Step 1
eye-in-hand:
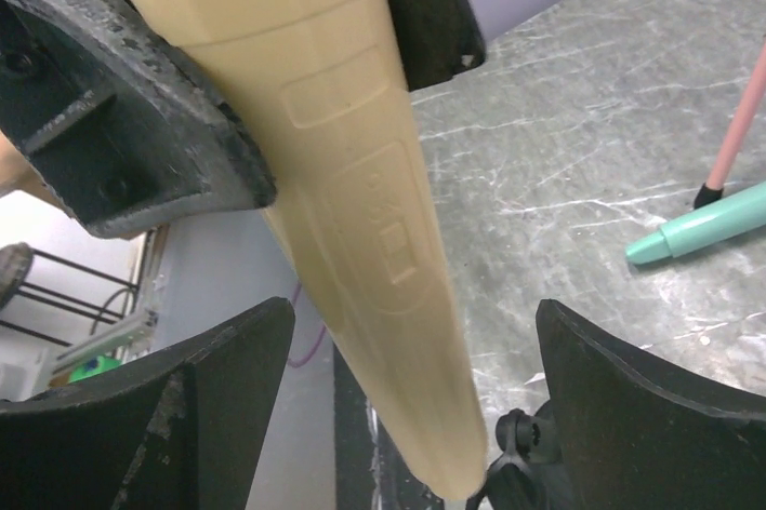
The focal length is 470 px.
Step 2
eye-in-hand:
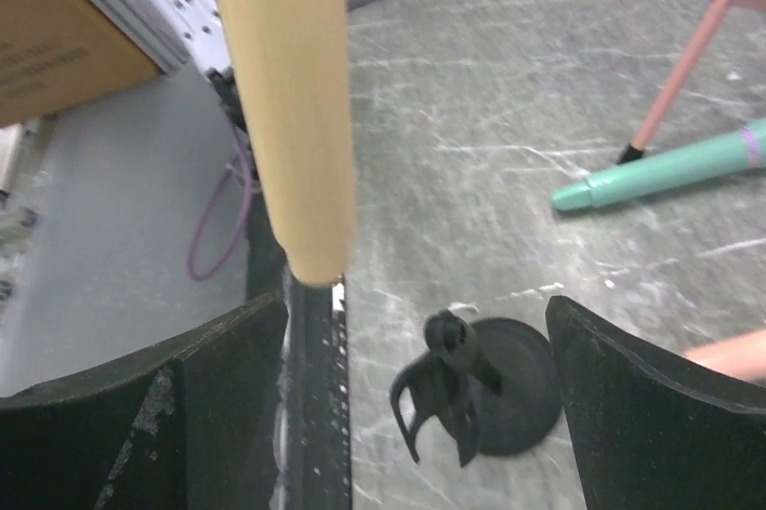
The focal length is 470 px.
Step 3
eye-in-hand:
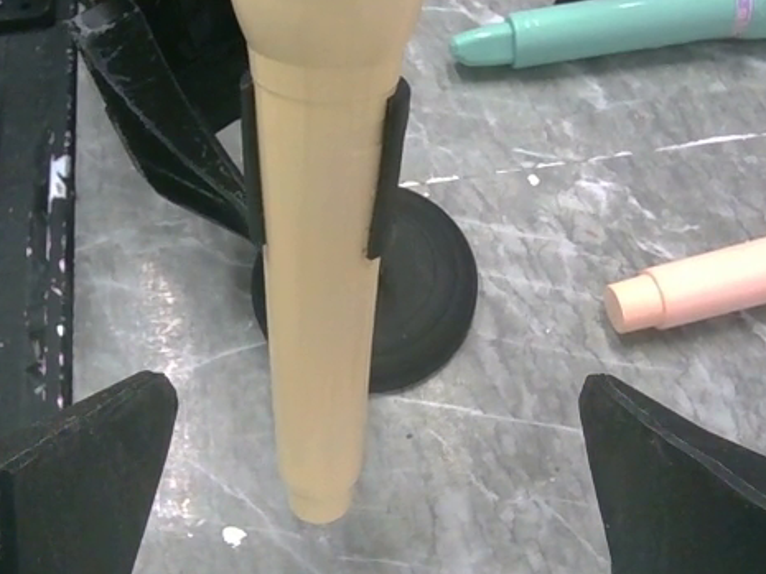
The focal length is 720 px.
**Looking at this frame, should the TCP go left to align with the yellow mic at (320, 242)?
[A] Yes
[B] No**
A

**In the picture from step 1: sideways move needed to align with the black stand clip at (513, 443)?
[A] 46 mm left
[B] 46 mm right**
B

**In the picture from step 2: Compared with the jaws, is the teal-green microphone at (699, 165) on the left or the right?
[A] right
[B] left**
A

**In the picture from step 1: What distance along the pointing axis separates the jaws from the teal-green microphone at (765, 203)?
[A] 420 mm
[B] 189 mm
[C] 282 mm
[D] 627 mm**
B

